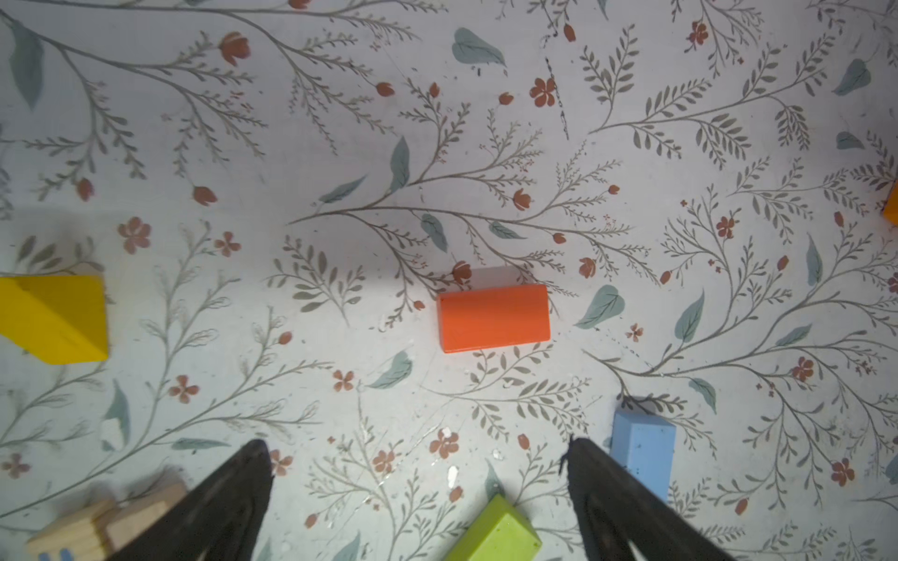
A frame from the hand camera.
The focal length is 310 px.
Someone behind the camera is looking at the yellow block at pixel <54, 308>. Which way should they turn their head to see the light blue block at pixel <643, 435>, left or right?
right
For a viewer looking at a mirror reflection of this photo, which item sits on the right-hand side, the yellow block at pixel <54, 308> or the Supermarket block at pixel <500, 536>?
the yellow block
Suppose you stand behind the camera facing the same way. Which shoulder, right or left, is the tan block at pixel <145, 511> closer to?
left
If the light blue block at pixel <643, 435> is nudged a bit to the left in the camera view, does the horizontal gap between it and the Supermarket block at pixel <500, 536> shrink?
yes
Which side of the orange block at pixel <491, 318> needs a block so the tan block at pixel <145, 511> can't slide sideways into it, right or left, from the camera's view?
left
